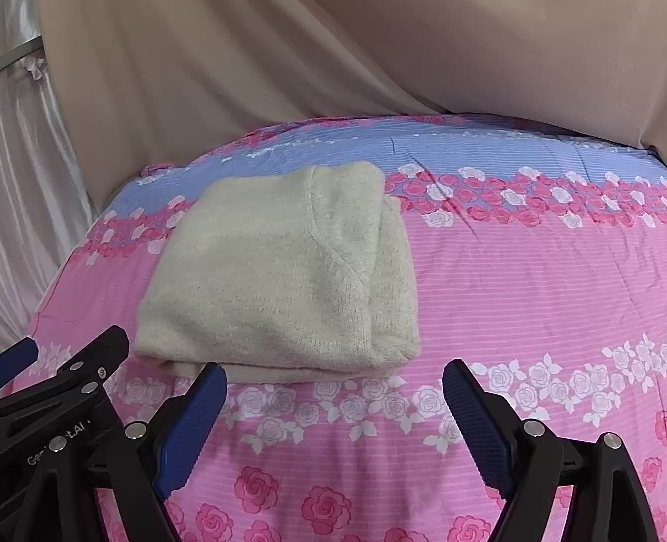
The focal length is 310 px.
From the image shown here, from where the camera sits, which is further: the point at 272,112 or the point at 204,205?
the point at 272,112

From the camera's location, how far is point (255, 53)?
45.6 centimetres

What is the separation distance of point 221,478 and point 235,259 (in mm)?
185

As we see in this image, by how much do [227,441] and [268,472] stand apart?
4.3 cm

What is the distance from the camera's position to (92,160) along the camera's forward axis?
19.00 inches

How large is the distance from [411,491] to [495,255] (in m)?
0.239

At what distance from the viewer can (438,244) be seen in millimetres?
310

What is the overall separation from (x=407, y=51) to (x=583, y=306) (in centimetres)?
45.6

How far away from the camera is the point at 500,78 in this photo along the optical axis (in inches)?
14.99

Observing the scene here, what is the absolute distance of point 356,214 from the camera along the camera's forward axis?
0.263m

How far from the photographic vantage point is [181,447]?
0.228ft

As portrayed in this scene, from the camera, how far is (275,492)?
0.587ft

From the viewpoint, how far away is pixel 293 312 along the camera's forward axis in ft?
0.699

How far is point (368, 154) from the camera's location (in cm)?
45.1

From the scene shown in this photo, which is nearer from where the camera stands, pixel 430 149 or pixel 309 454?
pixel 309 454

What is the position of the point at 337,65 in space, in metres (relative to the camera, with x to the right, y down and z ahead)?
(0.006, -0.371, 0.461)

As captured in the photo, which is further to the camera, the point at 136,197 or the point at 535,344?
the point at 136,197

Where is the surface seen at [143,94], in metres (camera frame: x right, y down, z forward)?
(-0.411, -0.384, 0.483)

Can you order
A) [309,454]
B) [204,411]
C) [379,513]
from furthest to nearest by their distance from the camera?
[309,454]
[379,513]
[204,411]

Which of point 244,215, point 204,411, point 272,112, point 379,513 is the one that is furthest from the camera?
point 272,112

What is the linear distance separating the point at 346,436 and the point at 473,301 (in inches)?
6.37

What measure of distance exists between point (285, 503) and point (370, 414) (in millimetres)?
96

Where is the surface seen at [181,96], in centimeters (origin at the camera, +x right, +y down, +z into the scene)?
(-32.1, -36.8, 50.9)
